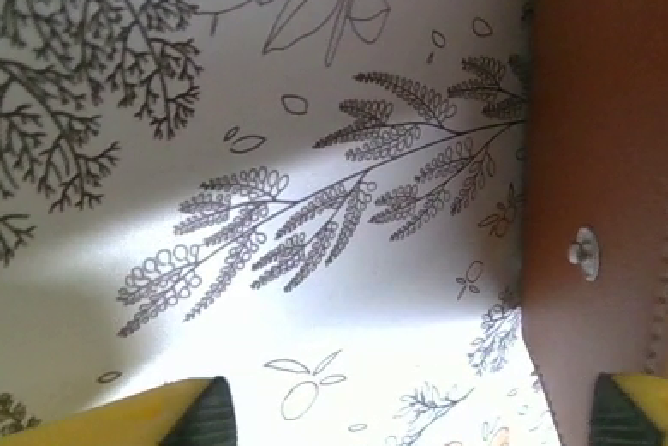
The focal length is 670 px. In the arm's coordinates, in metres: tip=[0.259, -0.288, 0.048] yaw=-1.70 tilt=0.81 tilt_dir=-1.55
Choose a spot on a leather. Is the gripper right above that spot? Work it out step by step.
Leather: at (639, 0)
Spot straight below the gripper: (270, 315)
Offset right in the picture: about 0.045 m
Offset up in the picture: about 0.052 m
Picture right, in the arm's axes = (cos(yaw), sin(yaw)) = (cos(-1.70), sin(-1.70)) = (-0.129, -0.992)
Picture up, in the arm's axes = (-sin(yaw), cos(yaw)) = (0.992, -0.129)
Move = offset right * picture right + offset up * picture up = 0.045 * (-0.129, -0.992) + 0.052 * (0.992, -0.129) = (0.046, -0.051) m
Target = tip + move = (0.259, -0.288) + (0.046, -0.051) = (0.305, -0.339) m
Distance to move = sqrt(0.046^2 + (-0.051)^2) = 0.069 m
Lined up (within 0.02 m)? 0.069 >= 0.02, so no
